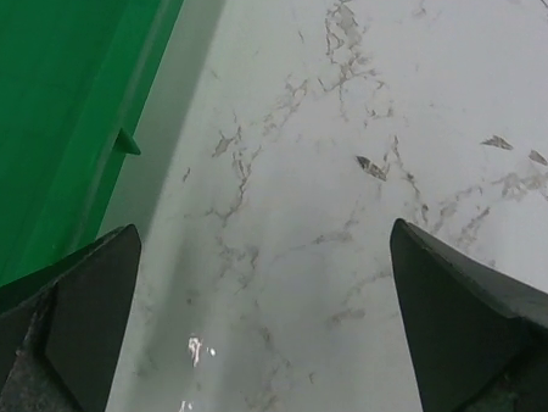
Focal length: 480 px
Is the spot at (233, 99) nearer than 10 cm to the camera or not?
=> no
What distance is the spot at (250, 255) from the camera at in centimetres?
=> Estimated at 20.8 cm.
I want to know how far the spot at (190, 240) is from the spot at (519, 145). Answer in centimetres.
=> ~16.2 cm
